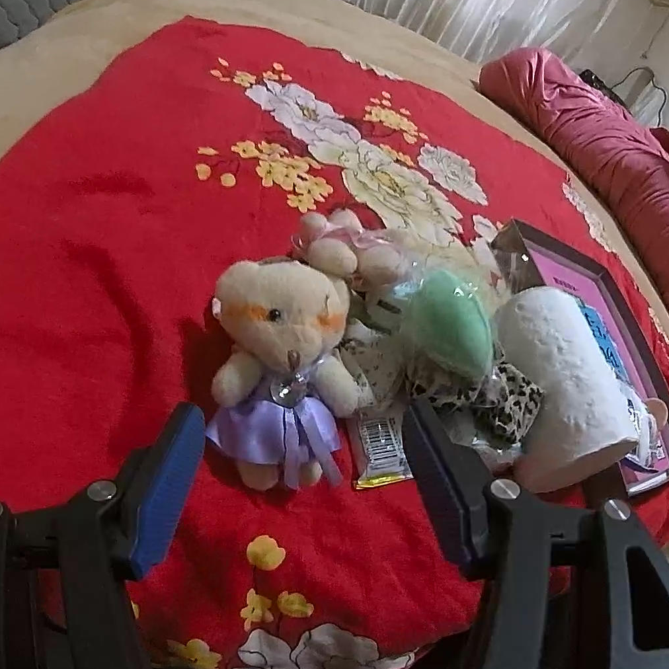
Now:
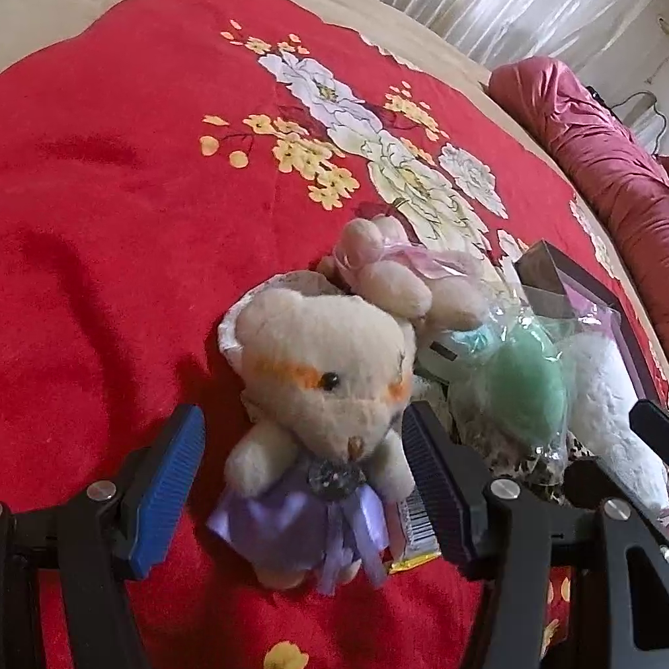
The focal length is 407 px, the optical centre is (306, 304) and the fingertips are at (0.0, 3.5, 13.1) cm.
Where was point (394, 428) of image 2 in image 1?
[333, 353]
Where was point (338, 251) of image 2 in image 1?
[295, 237]
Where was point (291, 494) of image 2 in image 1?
[258, 402]
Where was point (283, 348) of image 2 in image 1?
[243, 297]
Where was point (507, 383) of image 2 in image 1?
[427, 320]
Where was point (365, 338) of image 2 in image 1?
[298, 285]
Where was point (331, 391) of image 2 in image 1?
[275, 321]
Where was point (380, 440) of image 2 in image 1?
[316, 359]
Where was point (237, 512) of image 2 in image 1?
[222, 419]
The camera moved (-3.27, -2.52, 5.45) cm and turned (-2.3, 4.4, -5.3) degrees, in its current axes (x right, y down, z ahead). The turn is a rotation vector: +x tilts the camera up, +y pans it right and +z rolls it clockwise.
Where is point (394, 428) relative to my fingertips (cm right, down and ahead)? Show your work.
Match in image 1: (333, 353)
Lens distortion: small
With the camera's turn undone = (333, 353) rotated by (2.3, -4.4, 5.3) degrees = (298, 337)
Disparity in x = 298 - 394 = -96 px
Pixels from centre = 298 - 306 = -8 px
Depth = (focal length · move right - pixels from centre · move ahead) / disparity = (407 · (-3.27) - (-8) · 5.45) / (-96) = (-1330.89 - (-43.6)) / (-96) = -1287.29 / (-96) = 13.4 cm
Right of the camera ≈ 3.1 cm
Down from the camera ≈ 4.3 cm
Offset = (right, down, depth) - fingertips = (3.1, 4.3, 13.4) - (0.0, 3.5, 13.1) = (3.1, 0.8, 0.3) cm
Would closing now pinch that exact spot? maybe
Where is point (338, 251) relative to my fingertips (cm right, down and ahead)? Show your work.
Match in image 1: (295, 237)
Lens distortion: small
With the camera's turn undone = (295, 237) rotated by (2.3, -4.4, 5.3) degrees = (271, 218)
Disparity in x = 271 - 338 = -67 px
Pixels from centre = 271 - 306 = -35 px
Depth = (focal length · move right - pixels from centre · move ahead) / disparity = (407 · (-3.27) - (-35) · 5.45) / (-67) = (-1330.89 - (-190.75)) / (-67) = -1140.14 / (-67) = 17.0 cm
Right of the camera = (x - centre x) · depth / focal length = (338 - 306) · 17.0 / 407 = 1.3 cm
Down from the camera = (y - centre y) · depth / focal length = (251 - 304) · 17.0 / 407 = -2.2 cm
Offset = (right, down, depth) - fingertips = (1.3, -2.2, 17.0) - (0.0, 3.5, 13.1) = (1.3, -5.7, 3.9) cm
Would closing now pinch that exact spot? no
